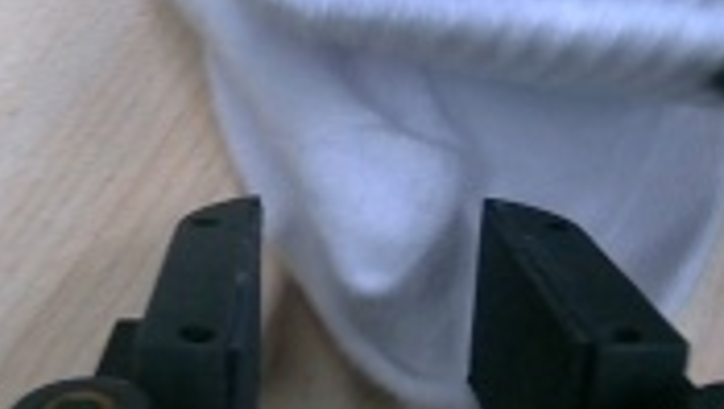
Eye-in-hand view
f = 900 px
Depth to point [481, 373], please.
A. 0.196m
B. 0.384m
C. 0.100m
C
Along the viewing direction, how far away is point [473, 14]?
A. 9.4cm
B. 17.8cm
A
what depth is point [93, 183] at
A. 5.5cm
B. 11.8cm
B
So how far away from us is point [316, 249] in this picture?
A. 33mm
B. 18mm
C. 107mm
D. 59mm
C
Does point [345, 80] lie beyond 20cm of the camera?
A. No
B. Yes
A
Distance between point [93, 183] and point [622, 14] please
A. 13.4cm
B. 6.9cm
B
